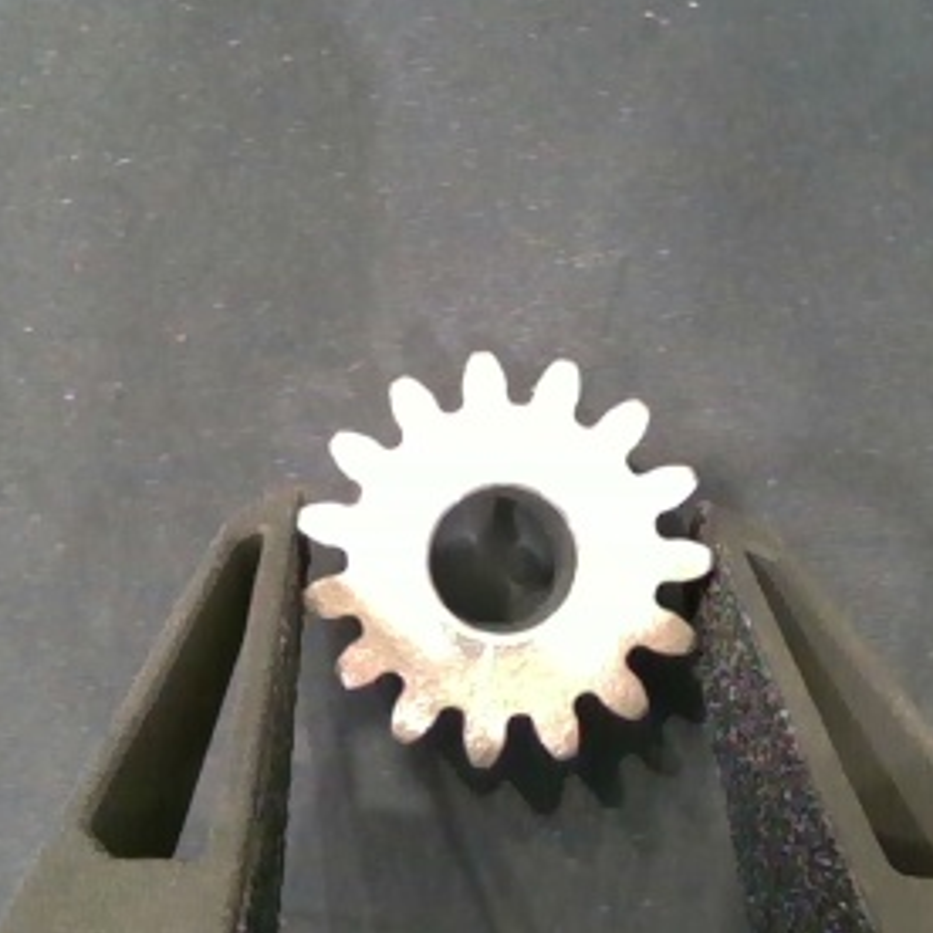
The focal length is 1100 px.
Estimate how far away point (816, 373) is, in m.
0.136
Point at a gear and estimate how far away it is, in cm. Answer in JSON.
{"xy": [505, 664], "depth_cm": 11.4}
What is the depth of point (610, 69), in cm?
13.5
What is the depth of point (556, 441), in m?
0.115
